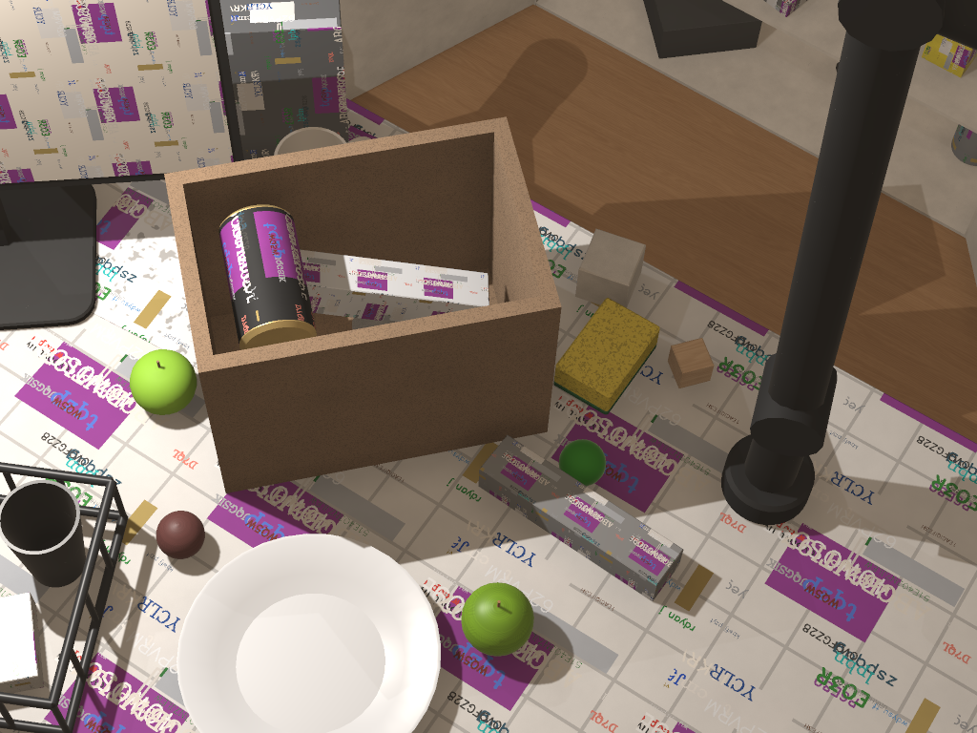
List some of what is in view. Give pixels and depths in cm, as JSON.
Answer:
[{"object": "ball", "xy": [583, 461], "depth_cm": 163.1}]

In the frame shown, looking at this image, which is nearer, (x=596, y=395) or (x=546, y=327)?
(x=546, y=327)

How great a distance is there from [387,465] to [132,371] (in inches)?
9.78

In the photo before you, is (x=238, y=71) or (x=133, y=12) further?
(x=238, y=71)

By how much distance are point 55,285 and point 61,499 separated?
0.877 ft

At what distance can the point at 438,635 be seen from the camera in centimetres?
156.3

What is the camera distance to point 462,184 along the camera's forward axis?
64.79 inches

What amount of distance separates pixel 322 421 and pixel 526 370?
181 mm

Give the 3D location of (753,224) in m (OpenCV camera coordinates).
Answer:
(0.423, -0.226, 2.912)

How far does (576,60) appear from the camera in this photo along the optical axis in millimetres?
3070

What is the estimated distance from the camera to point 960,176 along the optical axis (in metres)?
2.962

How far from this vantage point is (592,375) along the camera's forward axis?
66.19 inches

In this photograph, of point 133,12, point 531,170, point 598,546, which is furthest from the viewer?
point 531,170

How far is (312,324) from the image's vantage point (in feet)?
5.044

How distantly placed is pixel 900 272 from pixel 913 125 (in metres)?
0.290

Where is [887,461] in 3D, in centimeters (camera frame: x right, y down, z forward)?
(36.9, 8.8, 168.5)

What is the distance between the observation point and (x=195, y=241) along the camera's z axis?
1629 mm

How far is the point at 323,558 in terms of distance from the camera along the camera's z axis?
5.266 feet
